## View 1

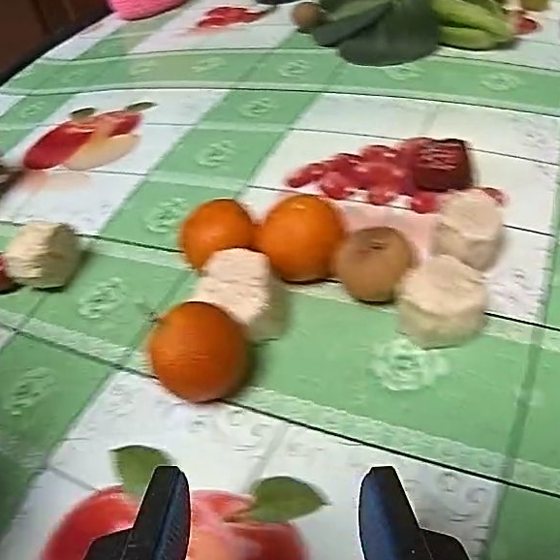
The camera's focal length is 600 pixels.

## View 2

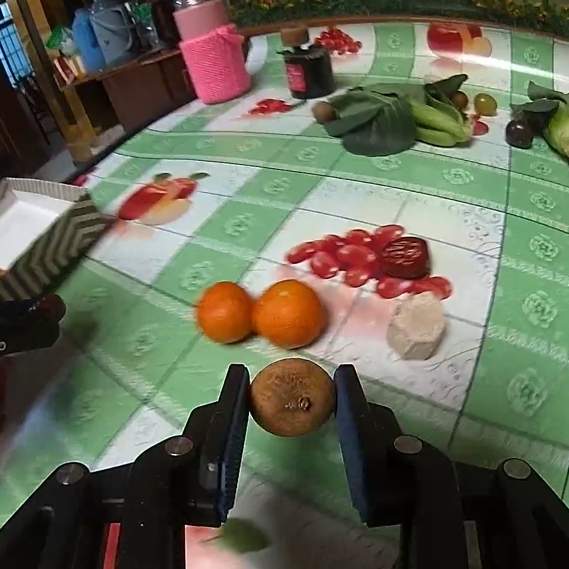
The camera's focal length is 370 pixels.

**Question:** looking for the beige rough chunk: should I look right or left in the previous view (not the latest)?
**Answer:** right

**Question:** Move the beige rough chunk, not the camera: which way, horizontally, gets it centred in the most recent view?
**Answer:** left

